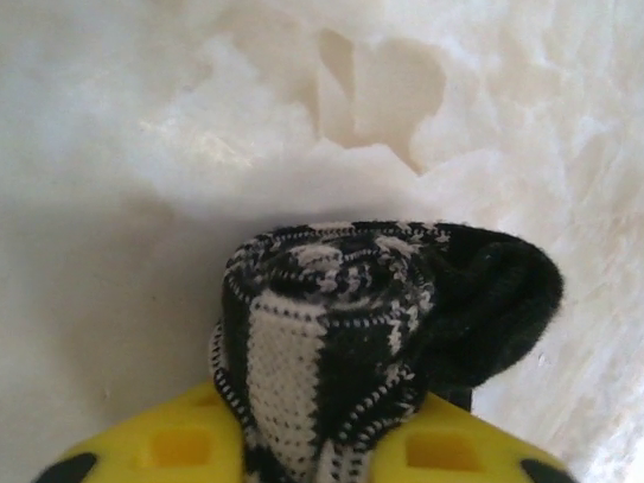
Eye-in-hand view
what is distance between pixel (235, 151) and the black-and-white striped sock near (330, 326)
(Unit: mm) approx 42mm
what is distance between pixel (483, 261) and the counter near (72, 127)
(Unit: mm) approx 72mm
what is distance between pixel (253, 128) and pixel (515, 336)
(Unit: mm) approx 60mm
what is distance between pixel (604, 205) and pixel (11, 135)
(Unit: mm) approx 204mm
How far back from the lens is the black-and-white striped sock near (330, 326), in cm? Roughly 6.1cm from the viewpoint.
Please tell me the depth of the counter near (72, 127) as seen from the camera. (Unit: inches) That's 2.7in.
